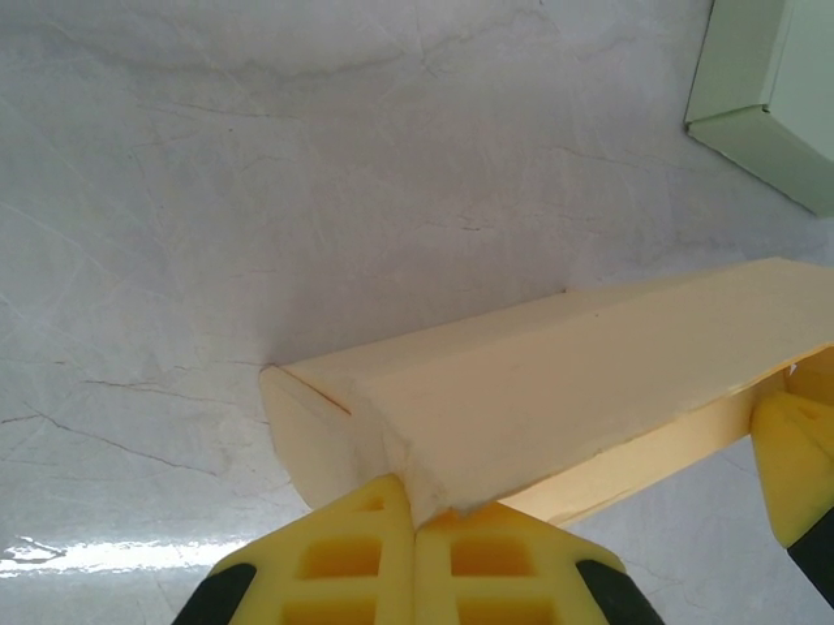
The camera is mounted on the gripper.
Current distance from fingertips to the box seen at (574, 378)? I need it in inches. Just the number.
1.6
